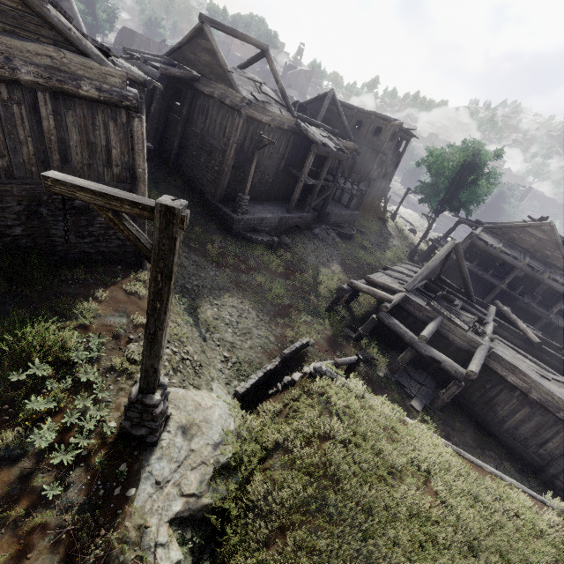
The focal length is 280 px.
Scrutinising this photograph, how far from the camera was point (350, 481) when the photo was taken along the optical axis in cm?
552

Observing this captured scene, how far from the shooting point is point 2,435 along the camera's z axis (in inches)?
190

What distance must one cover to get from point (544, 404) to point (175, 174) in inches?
927

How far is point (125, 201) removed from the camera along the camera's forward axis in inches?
128

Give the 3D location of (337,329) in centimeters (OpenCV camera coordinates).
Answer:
(303, 260, 1553)

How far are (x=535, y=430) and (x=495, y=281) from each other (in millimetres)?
17369

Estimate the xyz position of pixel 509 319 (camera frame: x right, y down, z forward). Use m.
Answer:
(15.49, 2.55, 19.17)

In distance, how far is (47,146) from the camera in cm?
689

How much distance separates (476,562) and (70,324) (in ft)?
32.5

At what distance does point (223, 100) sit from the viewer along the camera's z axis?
16.4 meters

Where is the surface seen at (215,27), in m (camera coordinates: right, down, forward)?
(-3.91, -14.95, 16.58)

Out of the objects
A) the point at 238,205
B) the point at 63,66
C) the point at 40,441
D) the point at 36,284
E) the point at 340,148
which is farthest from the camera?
the point at 340,148

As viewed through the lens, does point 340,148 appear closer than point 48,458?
No

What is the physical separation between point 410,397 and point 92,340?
43.3ft

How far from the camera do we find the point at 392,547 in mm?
4887

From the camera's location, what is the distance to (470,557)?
525 centimetres

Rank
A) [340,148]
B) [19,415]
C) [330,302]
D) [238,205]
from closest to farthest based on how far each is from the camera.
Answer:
[19,415] < [330,302] < [238,205] < [340,148]

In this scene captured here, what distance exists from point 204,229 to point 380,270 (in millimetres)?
11670

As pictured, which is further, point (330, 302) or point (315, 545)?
point (330, 302)

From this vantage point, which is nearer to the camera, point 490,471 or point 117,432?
point 117,432

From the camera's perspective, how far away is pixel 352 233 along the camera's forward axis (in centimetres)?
2622

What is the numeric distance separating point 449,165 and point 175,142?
3338cm

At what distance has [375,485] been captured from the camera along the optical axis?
18.3 ft
